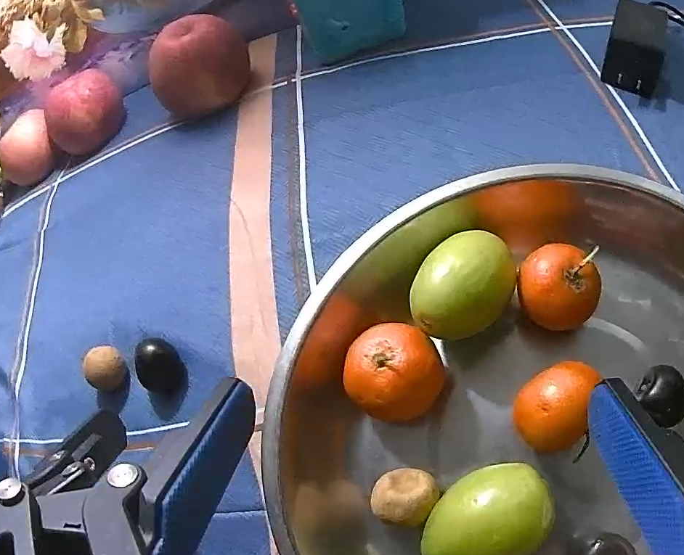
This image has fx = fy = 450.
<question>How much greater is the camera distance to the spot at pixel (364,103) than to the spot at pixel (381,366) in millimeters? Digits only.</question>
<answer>106</answer>
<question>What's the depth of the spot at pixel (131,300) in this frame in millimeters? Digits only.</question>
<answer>251</answer>
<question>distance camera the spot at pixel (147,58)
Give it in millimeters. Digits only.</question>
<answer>348</answer>
